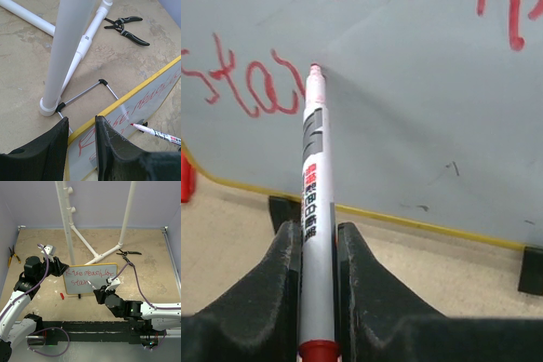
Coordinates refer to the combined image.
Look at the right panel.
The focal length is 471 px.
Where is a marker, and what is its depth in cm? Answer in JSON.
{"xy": [314, 166], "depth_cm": 15.6}
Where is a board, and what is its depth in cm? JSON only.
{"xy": [529, 134], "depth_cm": 18.1}
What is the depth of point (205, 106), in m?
0.267
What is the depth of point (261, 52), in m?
0.214
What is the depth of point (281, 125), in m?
0.249
